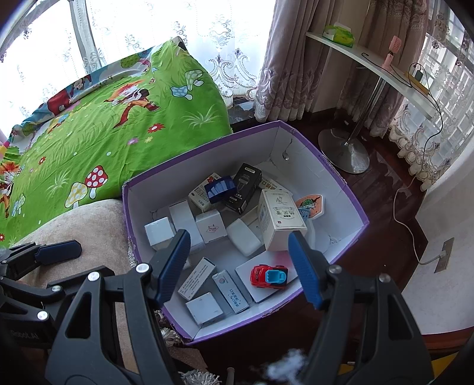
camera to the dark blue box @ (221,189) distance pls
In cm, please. The depth of the dark blue box @ (221,189) is 29.4 cm.
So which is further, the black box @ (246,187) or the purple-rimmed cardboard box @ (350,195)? Out of the black box @ (246,187) and the purple-rimmed cardboard box @ (350,195), the one further from the camera is the black box.
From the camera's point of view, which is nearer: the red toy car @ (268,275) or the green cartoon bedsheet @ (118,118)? The red toy car @ (268,275) and the green cartoon bedsheet @ (118,118) differ in depth, and the closer of them is the red toy car.
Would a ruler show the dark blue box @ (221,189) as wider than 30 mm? Yes
